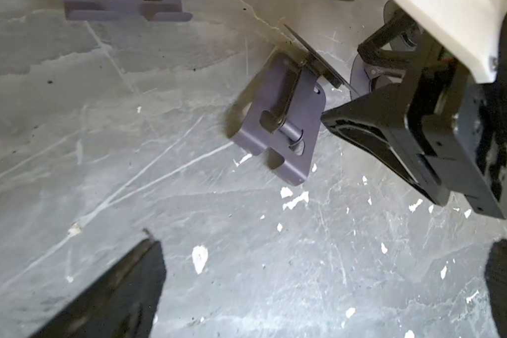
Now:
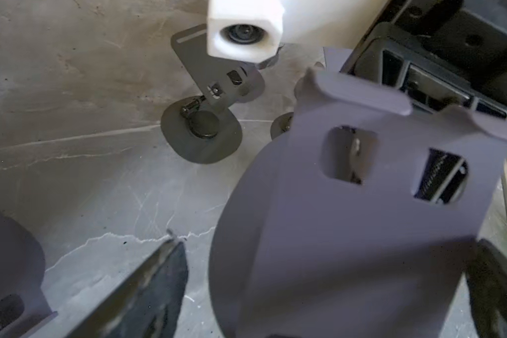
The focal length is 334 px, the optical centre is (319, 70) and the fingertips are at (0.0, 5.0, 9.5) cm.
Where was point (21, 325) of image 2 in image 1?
[160, 6]
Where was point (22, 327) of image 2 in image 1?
[160, 8]
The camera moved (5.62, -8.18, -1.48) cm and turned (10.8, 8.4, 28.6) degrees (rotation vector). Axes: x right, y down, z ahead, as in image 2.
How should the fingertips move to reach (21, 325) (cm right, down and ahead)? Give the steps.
In image 1: (160, 6)
Lens distortion: small, but non-square pixels can throw off triangulation
Depth by eye ~ 19.2 cm
Right of the camera ~ -17.2 cm
Down from the camera ~ 13.8 cm
Offset = (right, down, depth) - fingertips = (-17.2, 13.8, 19.2) - (0.0, 5.0, 9.5) = (-17.2, 8.8, 9.7) cm
Between the fingers? no
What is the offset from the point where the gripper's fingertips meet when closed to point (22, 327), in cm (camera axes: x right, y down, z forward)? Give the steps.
In image 1: (160, 8)
Lens distortion: small, but non-square pixels can throw off triangulation
Depth by eye ~ 19.1 cm
Right of the camera ~ -17.0 cm
Down from the camera ~ 13.8 cm
Offset = (right, down, depth) - fingertips = (-17.0, 13.8, 19.1) - (0.0, 5.0, 9.5) = (-17.0, 8.8, 9.6) cm
Between the fingers? no
